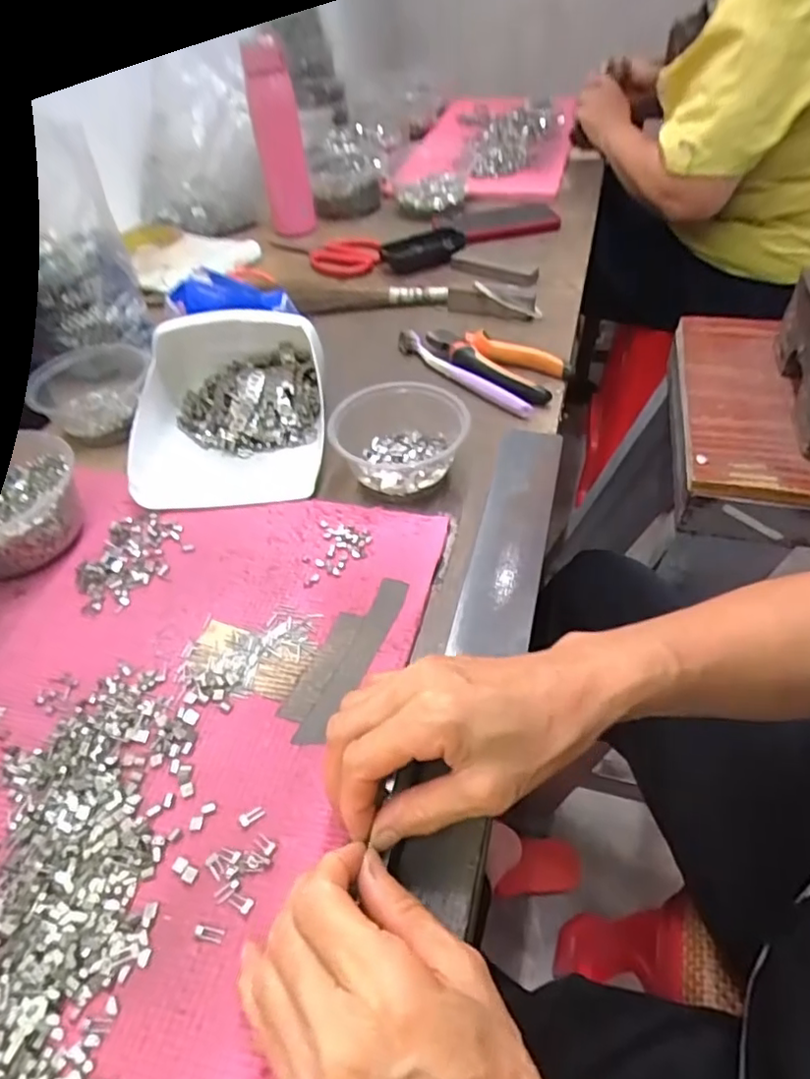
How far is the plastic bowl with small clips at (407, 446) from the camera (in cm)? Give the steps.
Opposite edges: (327, 431), (469, 431)
Physical size across the line of sight ≈ 11.4 cm
Size in the image = 469 - 327 = 142 px
Focal length ≈ 610 px
Depth = focal length · physical size / size in the image = 610 · 11.4 / 142 = 49.0 cm
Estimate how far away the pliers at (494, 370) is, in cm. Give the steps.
Opposite edges: (426, 334), (548, 405)
Physical size across the line of sight ≈ 13.6 cm
Size in the image = √((548 - 426)² + (405 - 334)²) = 141 px
Depth = focal length · physical size / size in the image = 610 · 13.6 / 141 = 58.8 cm
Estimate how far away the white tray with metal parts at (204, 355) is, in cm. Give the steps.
Opposite edges: (225, 310), (225, 508)
Physical size across the line of sight ≈ 16.6 cm
Size in the image = 508 - 310 = 198 px
Depth = focal length · physical size / size in the image = 610 · 16.6 / 198 = 51.1 cm
